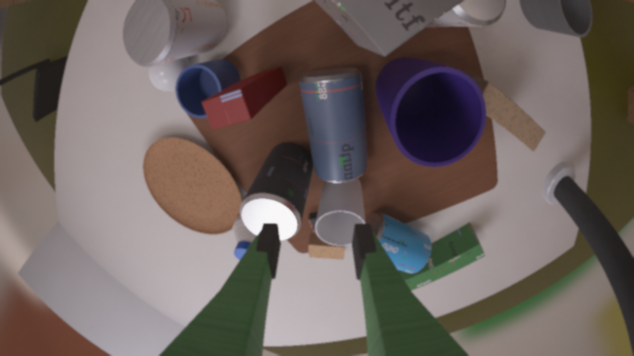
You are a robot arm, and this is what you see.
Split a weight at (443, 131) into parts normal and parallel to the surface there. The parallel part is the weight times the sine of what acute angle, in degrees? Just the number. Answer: 89
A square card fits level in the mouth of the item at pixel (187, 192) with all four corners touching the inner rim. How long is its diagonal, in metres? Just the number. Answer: 0.21
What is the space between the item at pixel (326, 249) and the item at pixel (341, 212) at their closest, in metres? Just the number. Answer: 0.08
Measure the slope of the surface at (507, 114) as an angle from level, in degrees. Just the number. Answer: 0
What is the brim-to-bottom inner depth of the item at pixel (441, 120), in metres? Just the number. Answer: 0.11
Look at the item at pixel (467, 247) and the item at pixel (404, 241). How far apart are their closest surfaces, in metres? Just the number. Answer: 0.03
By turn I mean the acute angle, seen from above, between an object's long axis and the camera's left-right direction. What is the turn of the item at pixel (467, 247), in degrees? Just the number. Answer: 42
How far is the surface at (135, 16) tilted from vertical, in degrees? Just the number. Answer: 90
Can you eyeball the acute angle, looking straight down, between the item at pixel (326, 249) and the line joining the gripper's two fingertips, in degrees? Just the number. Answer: 1
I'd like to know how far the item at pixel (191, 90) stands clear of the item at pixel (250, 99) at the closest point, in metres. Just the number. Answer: 0.02
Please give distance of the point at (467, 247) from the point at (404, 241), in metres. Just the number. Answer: 0.13
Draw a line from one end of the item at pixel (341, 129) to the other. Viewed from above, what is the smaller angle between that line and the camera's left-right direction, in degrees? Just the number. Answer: 82
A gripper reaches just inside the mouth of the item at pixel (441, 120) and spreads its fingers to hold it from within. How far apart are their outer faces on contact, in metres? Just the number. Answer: 0.08
